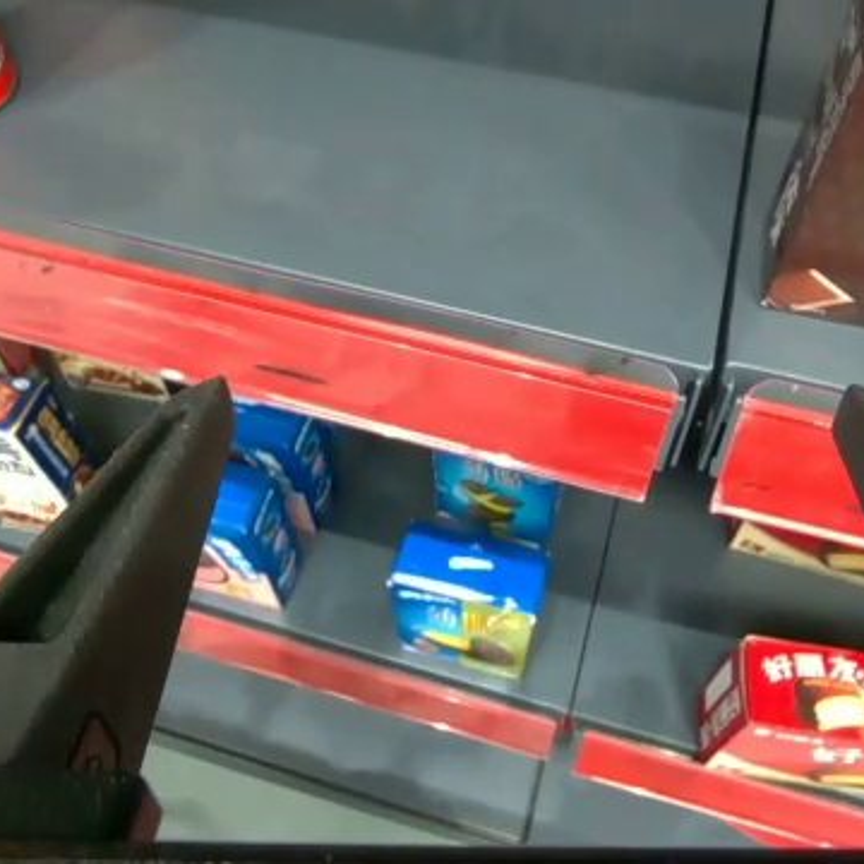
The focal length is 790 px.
A grasp on the dark blue cracker box at column 469, row 577 requires a jaw opening of about 9cm.
The straight-line distance between the red shelf rail at column 442, row 392 and the dark blue cracker box at column 469, row 577 is 25cm.
